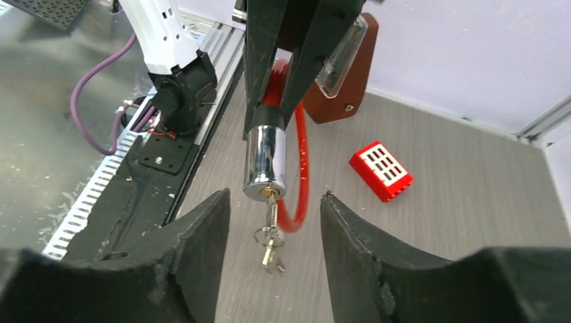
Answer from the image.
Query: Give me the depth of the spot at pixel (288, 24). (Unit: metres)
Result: 0.191 m.
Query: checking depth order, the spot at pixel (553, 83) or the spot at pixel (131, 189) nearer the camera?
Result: The spot at pixel (131, 189).
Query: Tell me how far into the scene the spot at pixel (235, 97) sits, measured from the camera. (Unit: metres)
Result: 0.618 m.
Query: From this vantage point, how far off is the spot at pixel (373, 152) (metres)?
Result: 0.569 m.
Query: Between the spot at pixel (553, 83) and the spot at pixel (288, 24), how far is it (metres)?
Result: 0.751 m.
